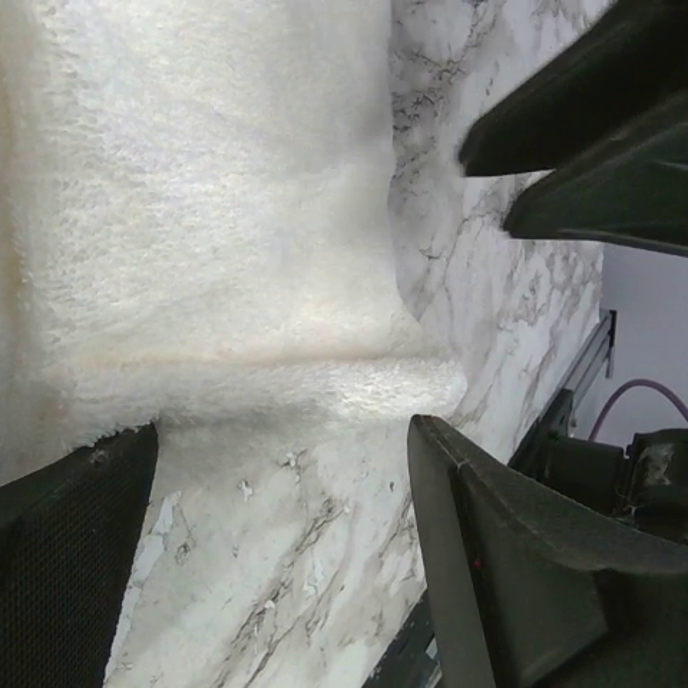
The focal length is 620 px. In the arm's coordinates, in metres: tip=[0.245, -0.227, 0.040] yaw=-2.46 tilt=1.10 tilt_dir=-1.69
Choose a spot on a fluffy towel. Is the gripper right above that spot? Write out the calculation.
Fluffy towel: at (174, 125)
Where the gripper would land: (235, 419)
Error right in the image: about -0.014 m
Error up in the image: about 0.069 m
Image right, in the arm's axes = (cos(yaw), sin(yaw)) = (cos(-2.46), sin(-2.46)) = (-0.777, -0.630)
Image up, in the arm's axes = (-sin(yaw), cos(yaw)) = (0.630, -0.777)
Move = error right * image right + error up * image up = -0.014 * (-0.777, -0.630) + 0.069 * (0.630, -0.777) = (0.054, -0.045) m
New position = tip + move = (0.245, -0.227) + (0.054, -0.045) = (0.299, -0.272) m
Length of the move = sqrt(0.054^2 + (-0.045)^2) = 0.070 m
Lined up (within 0.02 m)? 0.070 >= 0.02, so no
